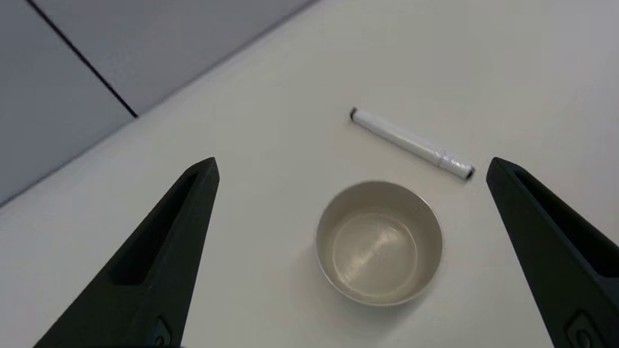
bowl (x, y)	379,244
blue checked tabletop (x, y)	Blue checked tabletop not visible
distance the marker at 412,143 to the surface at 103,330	37.6 centimeters
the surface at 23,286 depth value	39.6 centimeters
